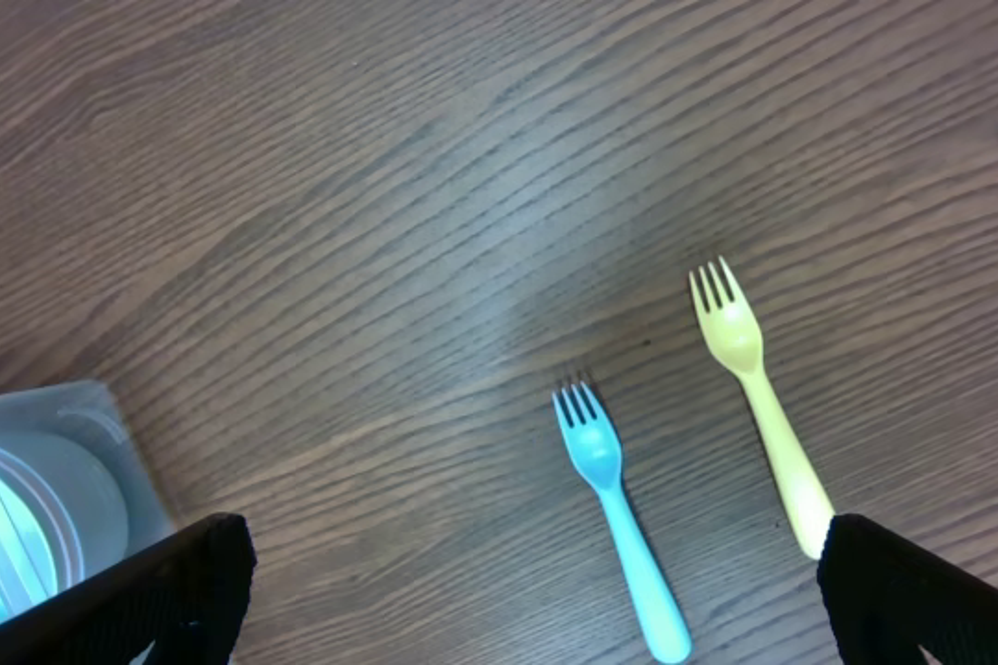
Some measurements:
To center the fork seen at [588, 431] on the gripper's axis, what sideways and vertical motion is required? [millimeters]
29 mm to the right, 96 mm down.
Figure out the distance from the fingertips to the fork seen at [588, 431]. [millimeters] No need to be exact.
Approximately 203 mm.
